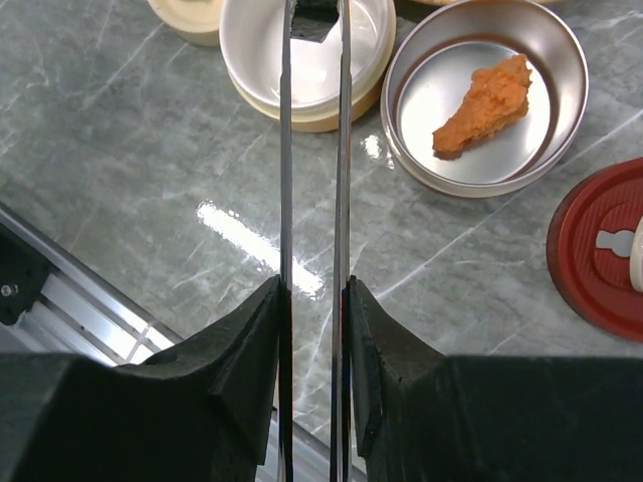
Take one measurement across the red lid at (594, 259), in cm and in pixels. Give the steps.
Physical size ~ 9.5 cm
Edge pixels: (594, 174), (594, 324)
Size in pixels = 324 - 174 = 150 px
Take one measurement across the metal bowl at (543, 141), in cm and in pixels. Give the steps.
Physical size ~ 11.1 cm
Edge pixels: (382, 99), (587, 99)
Size in pixels = 587 - 382 = 205 px
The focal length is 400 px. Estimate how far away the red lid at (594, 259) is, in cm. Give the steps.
Depth = focal length * physical size / size in pixels = 400 * 9.5 / 150 = 25.3 cm
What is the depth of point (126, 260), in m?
0.336
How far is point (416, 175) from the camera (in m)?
0.245
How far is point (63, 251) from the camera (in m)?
0.350
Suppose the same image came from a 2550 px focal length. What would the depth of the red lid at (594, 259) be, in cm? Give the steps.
Depth = focal length * physical size / size in pixels = 2550 * 9.5 / 150 = 161.5 cm
